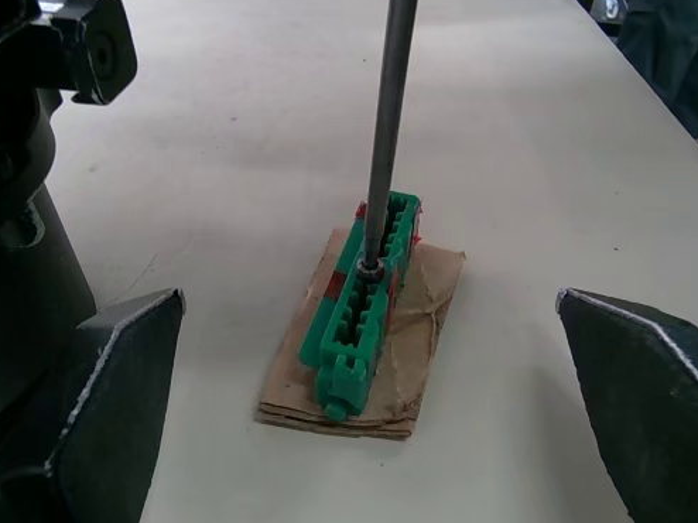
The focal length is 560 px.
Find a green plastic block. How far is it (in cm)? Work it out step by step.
Position in the image: (346, 334)
Endpoints: (325, 292), (391, 313)
Size in the image = √((391 - 325)² + (313 - 292)²) = 69 px
True size ≈ 1.2 cm
Distance = focal length · true size / size in the image = 560 · 1.2 / 69 = 9.7 cm
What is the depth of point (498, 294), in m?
0.114
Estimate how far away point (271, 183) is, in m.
0.142
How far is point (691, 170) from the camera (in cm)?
14.4
